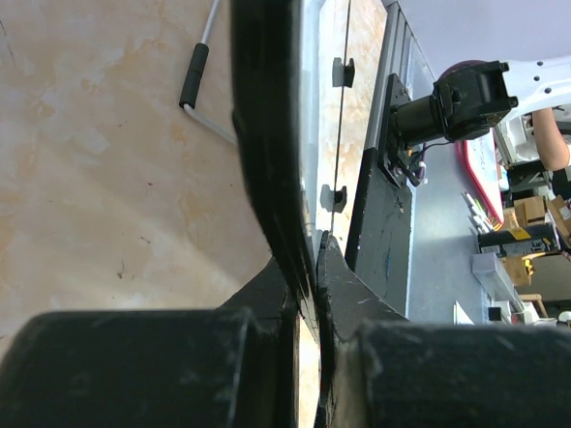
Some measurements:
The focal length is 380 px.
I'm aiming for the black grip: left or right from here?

left

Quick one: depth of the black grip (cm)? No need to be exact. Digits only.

27

